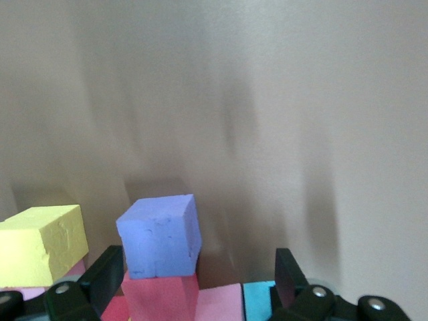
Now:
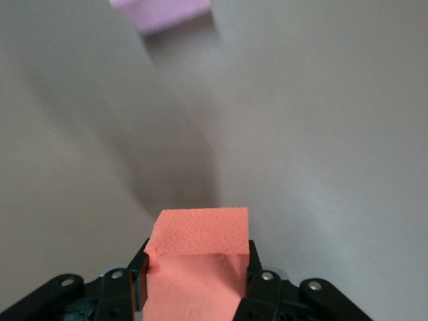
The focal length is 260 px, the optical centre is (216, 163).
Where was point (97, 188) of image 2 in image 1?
out of view
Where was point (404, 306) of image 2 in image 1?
[410, 184]
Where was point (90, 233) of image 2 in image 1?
out of view
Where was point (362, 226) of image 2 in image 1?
[408, 81]
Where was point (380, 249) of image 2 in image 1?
[413, 113]
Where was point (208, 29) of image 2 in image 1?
out of view
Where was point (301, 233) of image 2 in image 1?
[349, 66]
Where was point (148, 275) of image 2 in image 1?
on the gripper
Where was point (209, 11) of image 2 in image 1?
out of view
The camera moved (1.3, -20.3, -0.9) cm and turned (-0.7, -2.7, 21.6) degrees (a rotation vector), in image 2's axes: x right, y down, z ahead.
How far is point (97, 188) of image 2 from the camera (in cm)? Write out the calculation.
In image 1: out of view, so can't triangulate
Estimated depth ≈ 24.1 cm
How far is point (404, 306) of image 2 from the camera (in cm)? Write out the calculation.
In image 1: (410, 184)
Lens distortion: small
Without the rotation = (410, 184) rotated by (0.7, 2.7, -21.6) degrees = (423, 104)
Shift in y = 104 - 306 = -202 px
Pixels from centre = 104 - 163 = -59 px
Depth = (focal length × move down - pixels from centre × move ahead) / shift = (260 × (-20.3) - (-59) × (-0.9)) / (-202) = (-5278 - 53.1) / (-202) = -5331.1 / (-202) = 26.4 cm
